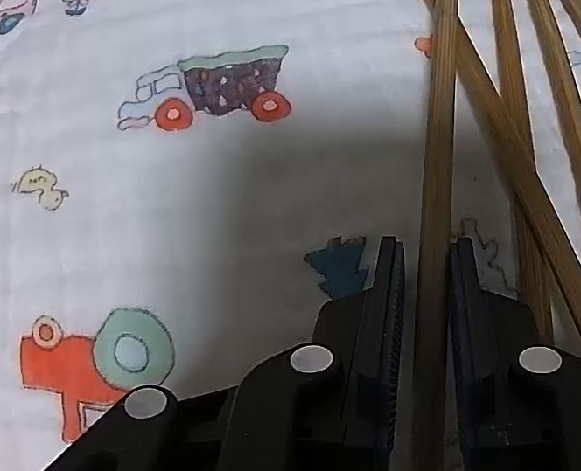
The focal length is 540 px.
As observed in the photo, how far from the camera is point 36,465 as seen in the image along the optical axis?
0.385ft

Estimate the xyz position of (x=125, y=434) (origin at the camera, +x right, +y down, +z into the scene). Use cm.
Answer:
(-2.6, 3.1, 7.6)

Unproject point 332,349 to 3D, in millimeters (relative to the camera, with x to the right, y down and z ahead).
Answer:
(6, 20, 93)

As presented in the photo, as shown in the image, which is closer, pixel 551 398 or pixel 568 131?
pixel 551 398

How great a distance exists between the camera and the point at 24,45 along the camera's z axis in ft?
0.57

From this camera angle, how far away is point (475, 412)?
7.6cm

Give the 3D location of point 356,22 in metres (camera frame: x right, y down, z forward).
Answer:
(0.020, -0.068, 0.163)

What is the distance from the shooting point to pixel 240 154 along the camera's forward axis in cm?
14.7

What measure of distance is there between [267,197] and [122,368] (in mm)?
58

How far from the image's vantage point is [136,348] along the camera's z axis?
0.420 ft

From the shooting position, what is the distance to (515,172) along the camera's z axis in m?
0.13

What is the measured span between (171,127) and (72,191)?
3.5cm

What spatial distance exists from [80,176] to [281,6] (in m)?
0.09

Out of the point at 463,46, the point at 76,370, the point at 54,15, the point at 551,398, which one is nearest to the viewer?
the point at 551,398

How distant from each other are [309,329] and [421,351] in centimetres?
2.6

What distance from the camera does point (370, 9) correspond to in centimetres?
16.5

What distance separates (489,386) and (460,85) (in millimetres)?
101

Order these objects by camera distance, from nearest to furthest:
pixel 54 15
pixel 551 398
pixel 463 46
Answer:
pixel 551 398
pixel 463 46
pixel 54 15

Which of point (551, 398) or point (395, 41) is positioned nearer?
point (551, 398)

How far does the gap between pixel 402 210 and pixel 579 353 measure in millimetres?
58

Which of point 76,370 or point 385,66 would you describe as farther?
point 385,66

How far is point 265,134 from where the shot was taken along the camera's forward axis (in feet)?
0.49

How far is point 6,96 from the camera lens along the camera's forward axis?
6.48 inches
